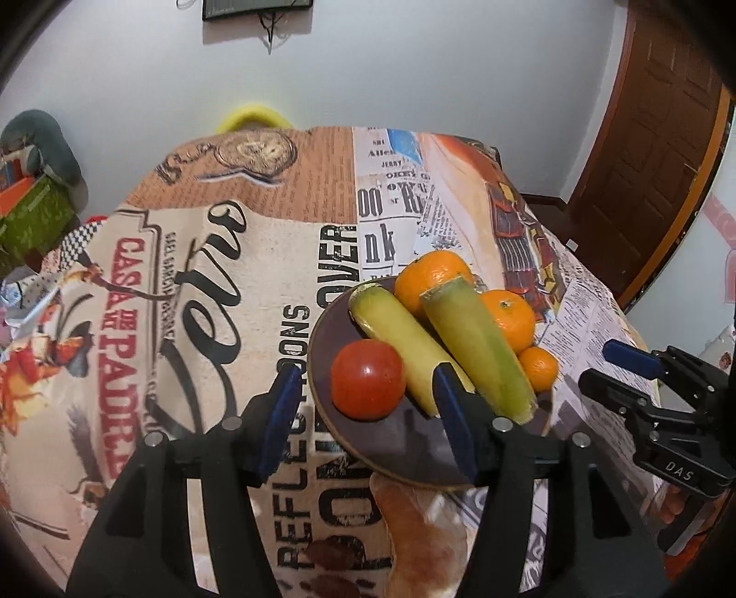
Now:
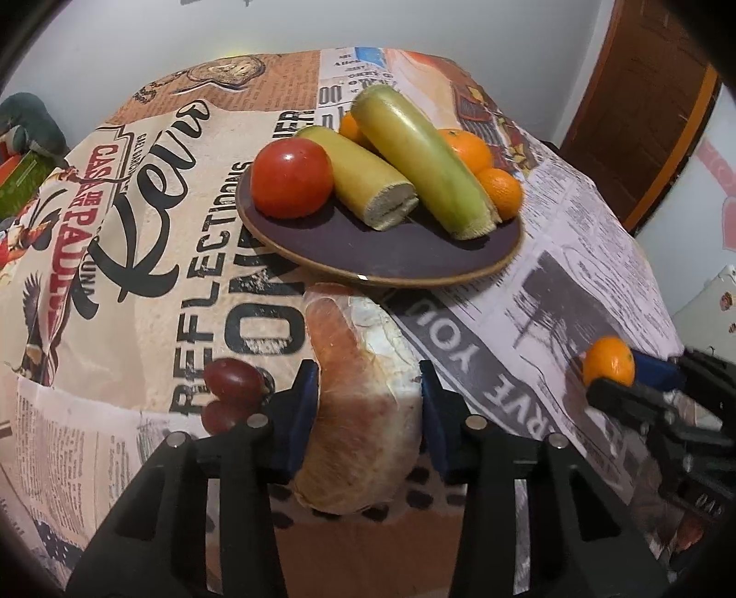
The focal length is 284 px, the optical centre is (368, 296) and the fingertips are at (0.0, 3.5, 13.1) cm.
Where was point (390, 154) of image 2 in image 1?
[454, 348]
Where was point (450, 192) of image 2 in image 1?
[503, 393]
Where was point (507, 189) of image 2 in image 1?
[545, 369]
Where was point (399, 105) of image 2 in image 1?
[472, 310]
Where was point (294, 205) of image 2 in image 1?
[373, 414]
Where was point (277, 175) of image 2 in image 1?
[359, 387]
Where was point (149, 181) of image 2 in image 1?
[196, 324]
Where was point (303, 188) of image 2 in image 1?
[381, 400]
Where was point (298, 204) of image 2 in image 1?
[377, 412]
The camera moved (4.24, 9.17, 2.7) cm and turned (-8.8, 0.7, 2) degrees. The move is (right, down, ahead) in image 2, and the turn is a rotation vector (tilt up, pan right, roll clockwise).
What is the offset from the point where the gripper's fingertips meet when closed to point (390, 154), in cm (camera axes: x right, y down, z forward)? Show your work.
Same point in image 1: (454, 348)
Lens distortion: too large to triangulate
Depth: about 15.2 cm
Right of the camera: about 1.3 cm
Down from the camera: about -8.4 cm
Offset = (right, down, depth) - fingertips = (1.3, -8.4, 15.2) - (0.0, 3.5, 13.1) = (1.3, -11.9, 2.1) cm
Would the fingertips close on that exact spot? no
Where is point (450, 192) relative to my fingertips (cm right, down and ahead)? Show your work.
Same point in image 1: (503, 393)
Lens distortion: too large to triangulate
Depth: about 14.3 cm
Right of the camera: about 4.4 cm
Down from the camera: about -5.6 cm
Offset = (right, down, depth) - fingertips = (4.4, -5.6, 14.3) - (0.0, 3.5, 13.1) = (4.4, -9.1, 1.2) cm
Would the fingertips close on that exact spot? no
